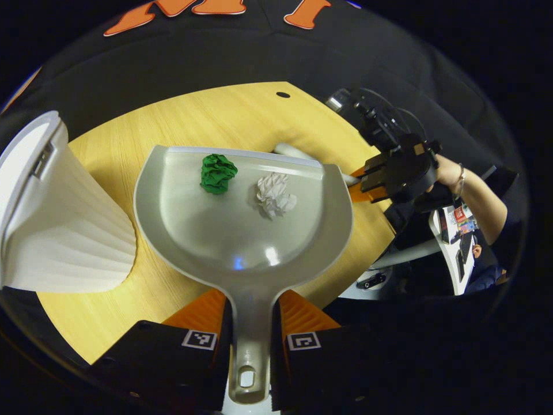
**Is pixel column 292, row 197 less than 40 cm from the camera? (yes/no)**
yes

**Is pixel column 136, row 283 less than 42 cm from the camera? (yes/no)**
yes

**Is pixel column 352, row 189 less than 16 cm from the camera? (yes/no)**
no

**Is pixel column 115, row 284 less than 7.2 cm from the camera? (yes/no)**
no

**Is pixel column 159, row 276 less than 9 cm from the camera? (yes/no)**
no

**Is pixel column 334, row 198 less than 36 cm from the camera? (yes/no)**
yes

